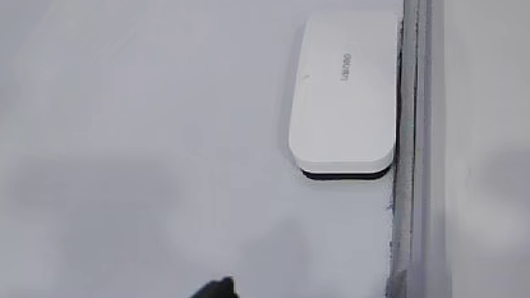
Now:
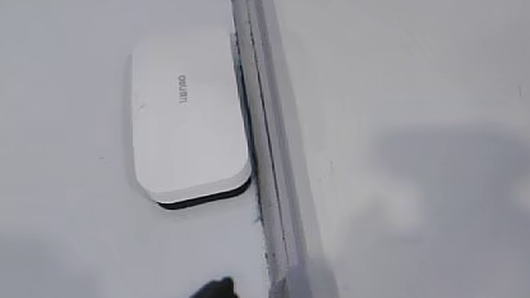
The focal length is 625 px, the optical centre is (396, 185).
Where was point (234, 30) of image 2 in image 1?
[401, 17]
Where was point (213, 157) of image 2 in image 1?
[361, 139]
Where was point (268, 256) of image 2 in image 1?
[393, 245]
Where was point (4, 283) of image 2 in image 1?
[155, 213]
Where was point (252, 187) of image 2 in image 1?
[389, 174]
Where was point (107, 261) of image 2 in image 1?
[247, 215]
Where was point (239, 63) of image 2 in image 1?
[400, 51]
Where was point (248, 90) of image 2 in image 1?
[403, 79]
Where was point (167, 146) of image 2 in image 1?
[322, 119]
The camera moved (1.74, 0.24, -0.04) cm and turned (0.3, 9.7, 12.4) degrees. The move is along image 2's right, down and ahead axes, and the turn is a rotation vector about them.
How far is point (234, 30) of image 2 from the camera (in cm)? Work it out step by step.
Match in image 1: (401, 17)
Lens distortion: small
Corrected for the turn = (401, 17) rotated by (-0.3, -9.7, -12.4) degrees = (258, 32)
Parallax in x = 258 − 234 = 24 px
Pixels from centre = 258 − 396 = -138 px
Depth = (focal length × move right − pixels from centre × move ahead) / parallax = (625 × 1.74 − (-138) × (-0.04)) / 24 = (1087.5 − 5.52) / 24 = 1081.98 / 24 = 45.1 cm
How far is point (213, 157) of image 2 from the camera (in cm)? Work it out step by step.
Match in image 1: (361, 139)
Lens distortion: small
Corrected for the turn = (361, 139) rotated by (-0.3, -9.7, -12.4) degrees = (245, 162)
Parallax in x = 245 − 213 = 32 px
Pixels from centre = 245 − 396 = -151 px
Depth = (focal length × move right − pixels from centre × move ahead) / parallax = (625 × 1.74 − (-151) × (-0.04)) / 32 = (1087.5 − 6.04) / 32 = 1081.46 / 32 = 33.8 cm
